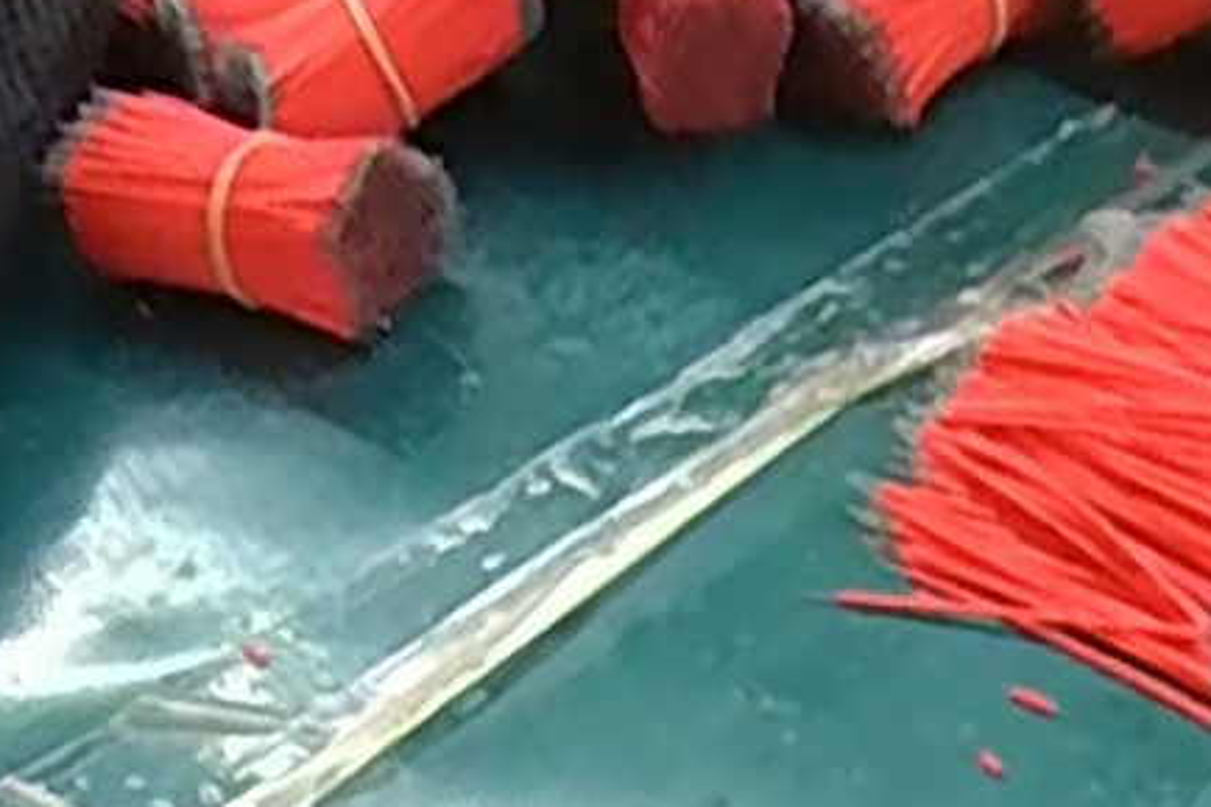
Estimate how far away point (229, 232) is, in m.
0.404
